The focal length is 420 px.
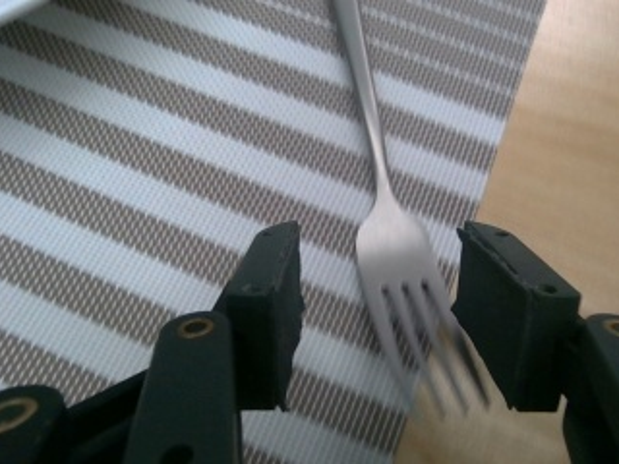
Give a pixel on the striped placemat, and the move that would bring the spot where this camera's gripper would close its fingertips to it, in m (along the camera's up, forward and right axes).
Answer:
(78, 194), offset (0.018, 0.023, -0.088)

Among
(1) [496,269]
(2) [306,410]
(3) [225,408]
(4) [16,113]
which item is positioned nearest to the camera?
(3) [225,408]

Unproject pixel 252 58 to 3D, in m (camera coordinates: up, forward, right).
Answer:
(0.061, 0.149, -0.020)

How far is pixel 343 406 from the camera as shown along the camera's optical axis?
11.3cm

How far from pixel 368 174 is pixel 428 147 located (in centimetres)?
2.3

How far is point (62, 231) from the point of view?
0.428 ft

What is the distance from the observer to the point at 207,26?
154 millimetres

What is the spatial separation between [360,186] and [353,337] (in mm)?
47

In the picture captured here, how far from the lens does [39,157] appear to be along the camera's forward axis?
0.454 feet

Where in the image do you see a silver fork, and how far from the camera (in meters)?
(389, 227), 0.128 meters

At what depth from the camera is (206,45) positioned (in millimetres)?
152

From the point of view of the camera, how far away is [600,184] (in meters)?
0.132

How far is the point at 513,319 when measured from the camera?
7.1 centimetres

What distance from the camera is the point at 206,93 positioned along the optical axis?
145 mm

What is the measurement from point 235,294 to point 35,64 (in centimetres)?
13.2

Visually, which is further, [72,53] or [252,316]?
[72,53]

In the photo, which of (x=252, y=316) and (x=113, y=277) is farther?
(x=113, y=277)

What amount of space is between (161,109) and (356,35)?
0.073 meters

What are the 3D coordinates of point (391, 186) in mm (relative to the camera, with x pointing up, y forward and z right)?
(14, 132, 26)
